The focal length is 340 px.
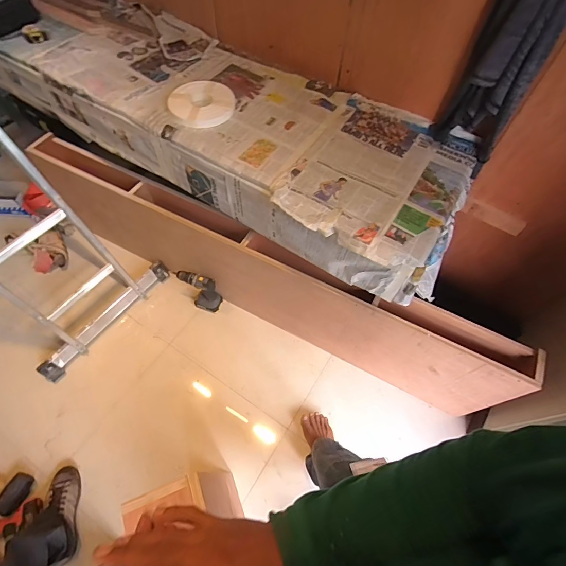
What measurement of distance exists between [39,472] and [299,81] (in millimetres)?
1558

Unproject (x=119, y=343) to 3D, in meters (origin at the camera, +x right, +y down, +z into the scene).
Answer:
(-0.677, 0.250, 1.406)

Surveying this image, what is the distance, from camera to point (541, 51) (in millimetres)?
690

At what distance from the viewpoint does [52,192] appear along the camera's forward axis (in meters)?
1.085

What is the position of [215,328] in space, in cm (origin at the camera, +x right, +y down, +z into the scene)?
(-28.9, 19.4, 145.9)

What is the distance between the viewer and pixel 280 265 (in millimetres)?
1083

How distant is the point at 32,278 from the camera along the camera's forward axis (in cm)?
151.4

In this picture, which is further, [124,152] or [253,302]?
[253,302]

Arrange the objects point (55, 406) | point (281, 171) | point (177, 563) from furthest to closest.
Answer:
1. point (55, 406)
2. point (281, 171)
3. point (177, 563)

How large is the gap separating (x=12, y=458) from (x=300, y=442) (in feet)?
3.301

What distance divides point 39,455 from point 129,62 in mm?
1359

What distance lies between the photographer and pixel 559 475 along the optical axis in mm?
249

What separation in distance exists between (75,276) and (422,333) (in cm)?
149.4

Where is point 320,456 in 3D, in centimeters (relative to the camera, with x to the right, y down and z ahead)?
(8.1, 37.6, 73.4)

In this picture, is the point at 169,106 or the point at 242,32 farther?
the point at 242,32

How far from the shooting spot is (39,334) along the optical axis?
1.415 metres

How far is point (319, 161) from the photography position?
89.5 cm

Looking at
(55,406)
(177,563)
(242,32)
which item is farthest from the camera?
(55,406)

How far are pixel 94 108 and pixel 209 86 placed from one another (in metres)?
0.360

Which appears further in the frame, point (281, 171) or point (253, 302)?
point (253, 302)

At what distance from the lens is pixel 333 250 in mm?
865

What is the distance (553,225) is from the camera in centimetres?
116.0

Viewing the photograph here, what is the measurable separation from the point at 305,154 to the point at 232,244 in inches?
15.19
